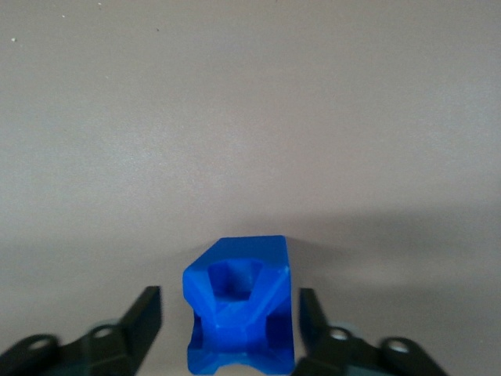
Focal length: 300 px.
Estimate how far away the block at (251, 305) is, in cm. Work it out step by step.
True span ≈ 4.0 cm
Edges: (193, 308), (290, 304)
Span in the image = √((290 - 193)² + (308 - 304)²) = 97 px
Distance from the camera = focal length · true span / span in the image = 300 · 4.0 / 97 = 12.4 cm
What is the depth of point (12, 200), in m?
0.217
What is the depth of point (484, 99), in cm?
19.3
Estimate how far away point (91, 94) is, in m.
0.213
